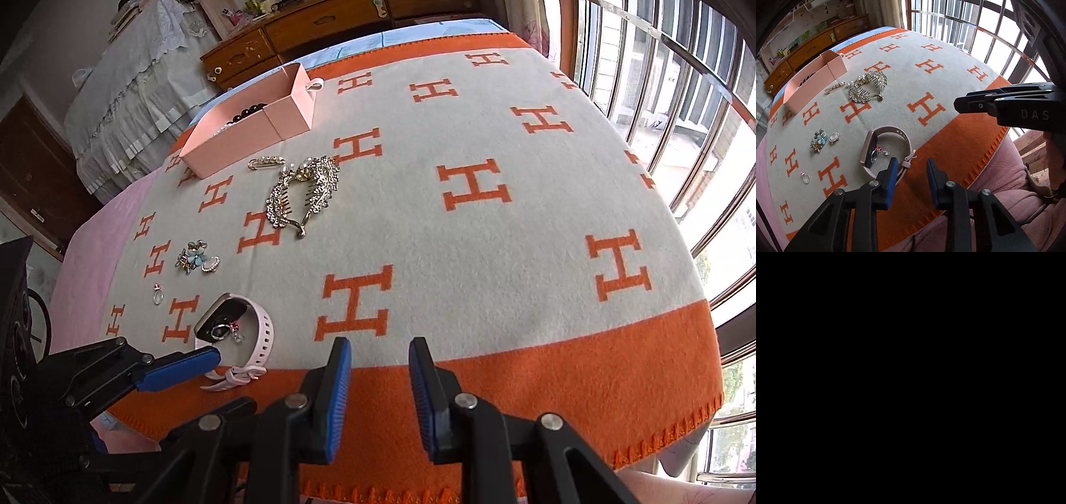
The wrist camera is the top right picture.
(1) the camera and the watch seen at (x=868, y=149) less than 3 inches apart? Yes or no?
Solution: no
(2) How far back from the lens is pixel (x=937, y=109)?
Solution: approx. 173 millimeters
